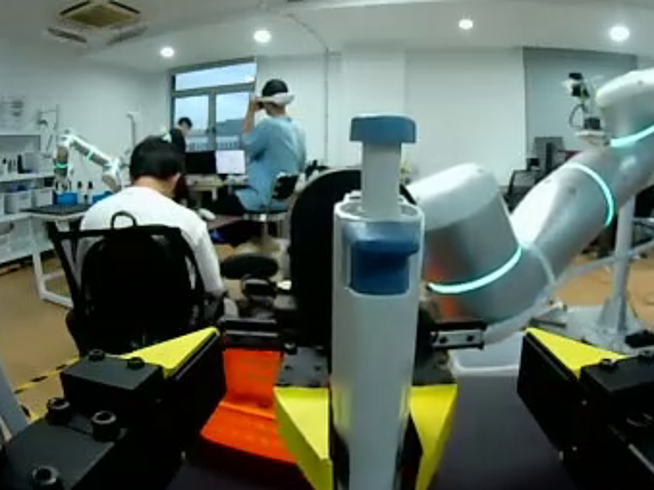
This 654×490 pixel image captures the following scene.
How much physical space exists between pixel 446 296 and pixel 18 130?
4892 millimetres

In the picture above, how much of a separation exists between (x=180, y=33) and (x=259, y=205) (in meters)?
2.713

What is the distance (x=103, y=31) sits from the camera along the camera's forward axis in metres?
3.735

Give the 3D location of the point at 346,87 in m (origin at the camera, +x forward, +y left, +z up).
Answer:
(4.962, -0.228, 2.001)

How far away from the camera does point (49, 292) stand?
2.861m

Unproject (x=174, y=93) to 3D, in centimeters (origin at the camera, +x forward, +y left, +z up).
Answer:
(589.1, 248.2, 231.5)

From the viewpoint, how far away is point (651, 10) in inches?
100.19

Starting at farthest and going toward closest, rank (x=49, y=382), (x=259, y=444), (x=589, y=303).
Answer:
(x=589, y=303) → (x=49, y=382) → (x=259, y=444)

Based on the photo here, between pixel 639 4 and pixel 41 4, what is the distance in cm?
576.8

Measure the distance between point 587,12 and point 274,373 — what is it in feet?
13.814

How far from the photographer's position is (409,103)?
4.879m

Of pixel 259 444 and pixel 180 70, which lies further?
pixel 180 70

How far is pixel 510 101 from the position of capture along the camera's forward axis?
455.5 centimetres

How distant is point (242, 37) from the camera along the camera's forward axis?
437.5 cm

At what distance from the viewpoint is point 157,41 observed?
13.722 feet

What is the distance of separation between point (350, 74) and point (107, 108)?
3.426 meters

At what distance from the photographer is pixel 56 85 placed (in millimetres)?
3973

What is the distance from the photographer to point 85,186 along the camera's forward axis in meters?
3.140

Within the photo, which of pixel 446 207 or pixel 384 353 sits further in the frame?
pixel 446 207

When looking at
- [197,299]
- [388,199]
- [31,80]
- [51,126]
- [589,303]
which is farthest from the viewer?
[51,126]

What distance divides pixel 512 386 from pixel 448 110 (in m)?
4.747

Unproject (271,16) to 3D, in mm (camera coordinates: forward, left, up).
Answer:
(3629, 612, 2262)

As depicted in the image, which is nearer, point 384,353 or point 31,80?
point 384,353
